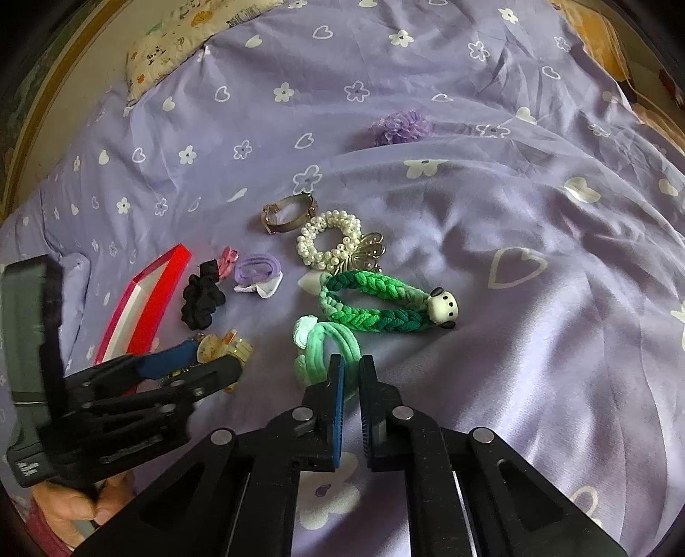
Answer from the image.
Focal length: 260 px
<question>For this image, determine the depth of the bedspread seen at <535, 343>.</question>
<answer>90 millimetres</answer>
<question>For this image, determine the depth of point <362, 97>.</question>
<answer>370 millimetres</answer>
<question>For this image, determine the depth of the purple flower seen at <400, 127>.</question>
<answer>259 millimetres</answer>
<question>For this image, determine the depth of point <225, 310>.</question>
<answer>224 millimetres</answer>
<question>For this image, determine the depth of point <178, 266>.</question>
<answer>327 millimetres</answer>
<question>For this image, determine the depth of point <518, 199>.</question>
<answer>157 millimetres</answer>
